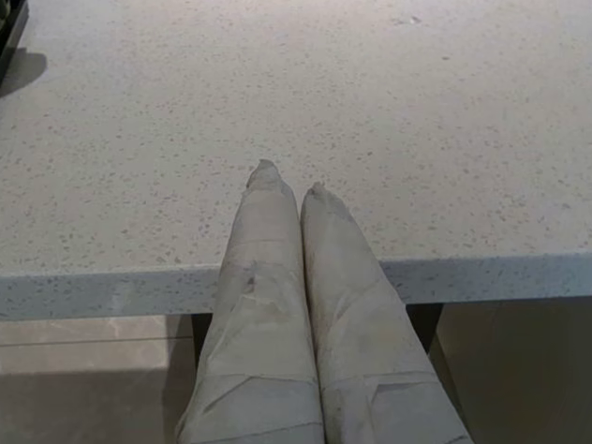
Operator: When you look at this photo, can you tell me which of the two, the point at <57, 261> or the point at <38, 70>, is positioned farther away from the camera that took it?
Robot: the point at <38, 70>
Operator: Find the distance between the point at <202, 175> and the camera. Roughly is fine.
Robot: roughly 367 millimeters
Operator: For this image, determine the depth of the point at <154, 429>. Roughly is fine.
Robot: roughly 1162 millimeters
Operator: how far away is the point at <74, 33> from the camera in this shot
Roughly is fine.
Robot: roughly 504 millimeters
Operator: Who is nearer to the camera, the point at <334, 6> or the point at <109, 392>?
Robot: the point at <334, 6>
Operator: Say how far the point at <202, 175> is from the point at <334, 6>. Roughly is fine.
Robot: roughly 262 millimeters
